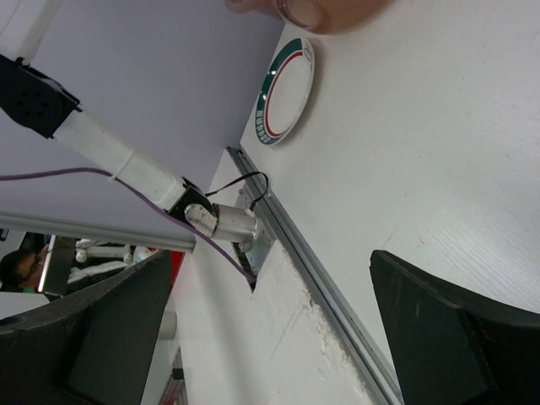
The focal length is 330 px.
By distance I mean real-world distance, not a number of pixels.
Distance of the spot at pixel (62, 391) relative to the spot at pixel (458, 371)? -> 0.091 meters
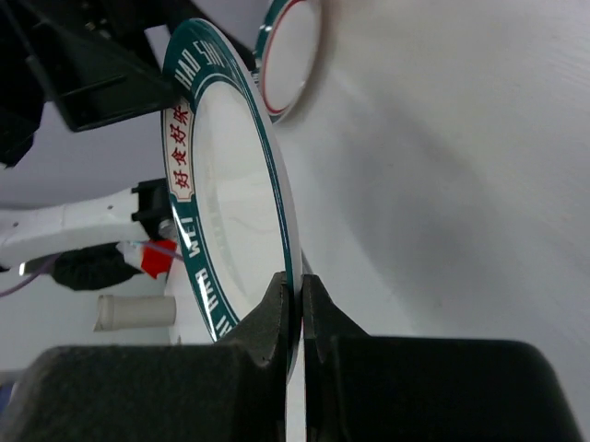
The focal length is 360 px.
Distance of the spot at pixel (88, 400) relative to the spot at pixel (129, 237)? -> 0.520 meters
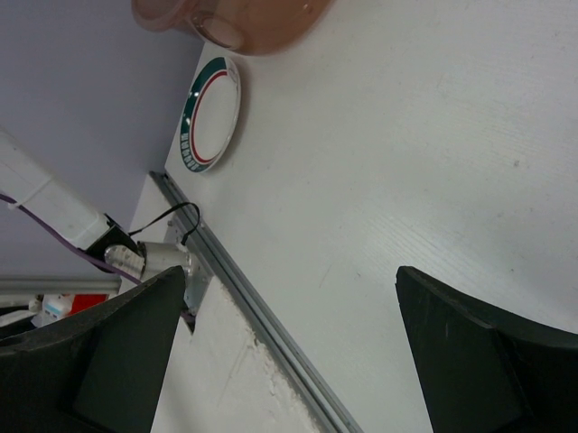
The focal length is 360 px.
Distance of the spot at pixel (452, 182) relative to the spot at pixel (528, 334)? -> 0.238 meters
